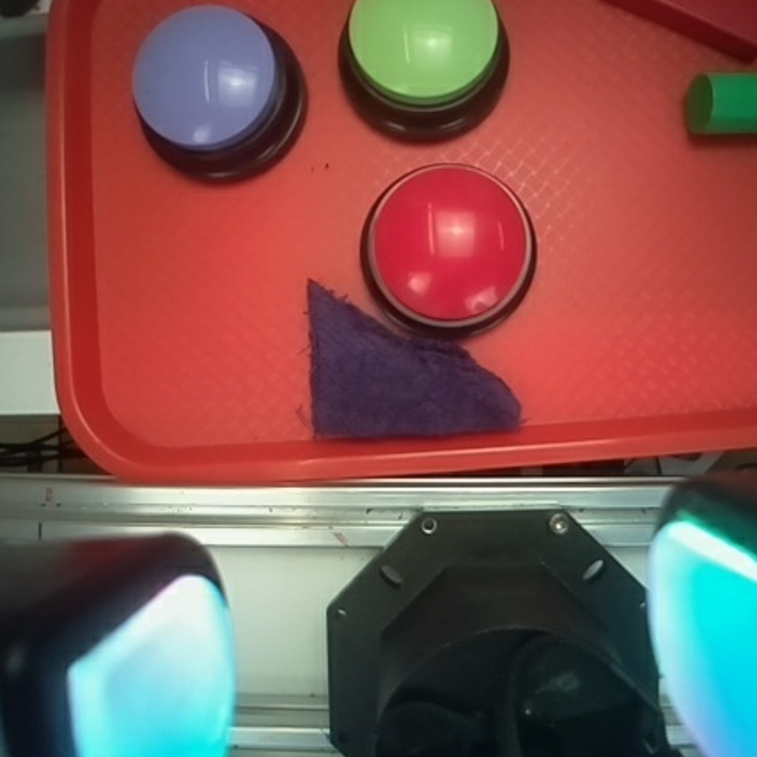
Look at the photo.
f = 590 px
<question>From which side should air be blown at the red tray at (681, 325) to move it away from the photo's middle, right or left?</question>
<answer>Left</answer>
<question>Hit the red tray at (681, 325) sideways toward the nearest side edge of the frame. Which way is that, left or right?</question>
<answer>Right</answer>
<question>Treating the image as a 2D array with row 0 at the bottom, is the green button at (422, 20) in a lower-numbered row than the red button at (449, 236)?</question>
<answer>No</answer>
